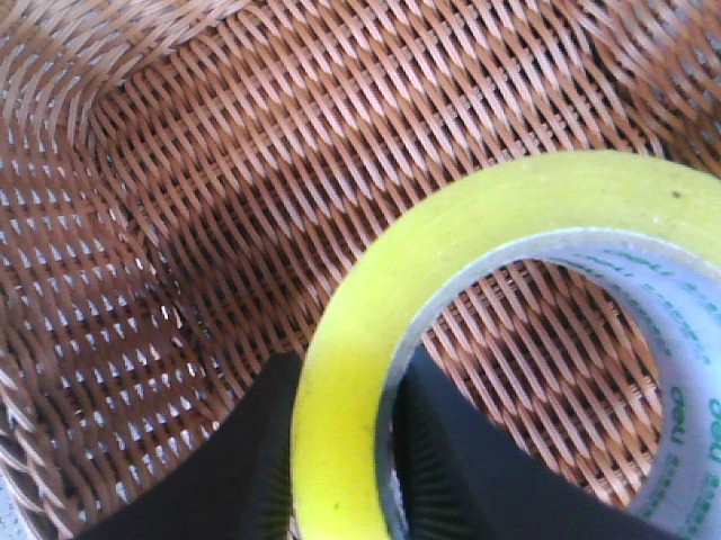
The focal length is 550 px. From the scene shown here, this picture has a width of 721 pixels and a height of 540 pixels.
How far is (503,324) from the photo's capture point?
196 mm

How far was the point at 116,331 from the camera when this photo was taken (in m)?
0.19

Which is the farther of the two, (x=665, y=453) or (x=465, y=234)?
(x=665, y=453)

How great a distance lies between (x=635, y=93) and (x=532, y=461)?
159mm

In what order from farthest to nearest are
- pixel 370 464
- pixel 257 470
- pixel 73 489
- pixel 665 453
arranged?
pixel 73 489
pixel 665 453
pixel 370 464
pixel 257 470

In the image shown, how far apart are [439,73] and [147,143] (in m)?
0.12

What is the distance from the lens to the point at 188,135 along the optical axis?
0.22m

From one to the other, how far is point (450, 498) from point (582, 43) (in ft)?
0.57

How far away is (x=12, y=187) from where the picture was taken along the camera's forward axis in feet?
0.62

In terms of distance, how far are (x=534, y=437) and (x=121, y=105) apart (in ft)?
0.65

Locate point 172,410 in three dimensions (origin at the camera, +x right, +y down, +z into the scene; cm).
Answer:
(-6.6, 5.8, 19.4)

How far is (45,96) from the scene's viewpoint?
0.21 m

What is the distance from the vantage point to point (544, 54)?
0.20 m

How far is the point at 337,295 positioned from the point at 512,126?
0.13 meters

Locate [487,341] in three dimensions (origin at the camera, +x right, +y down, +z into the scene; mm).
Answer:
(45, 34, 197)

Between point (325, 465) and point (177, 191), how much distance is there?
0.15 m

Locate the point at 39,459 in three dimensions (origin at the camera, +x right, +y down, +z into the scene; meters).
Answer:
(-0.088, 0.059, 0.153)

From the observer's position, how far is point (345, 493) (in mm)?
90

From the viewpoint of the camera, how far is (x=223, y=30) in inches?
8.52

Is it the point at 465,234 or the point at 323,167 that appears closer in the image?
the point at 465,234

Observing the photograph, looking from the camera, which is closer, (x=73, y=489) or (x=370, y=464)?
(x=370, y=464)

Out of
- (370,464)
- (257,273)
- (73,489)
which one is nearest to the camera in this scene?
(370,464)

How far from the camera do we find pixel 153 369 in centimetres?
19.7
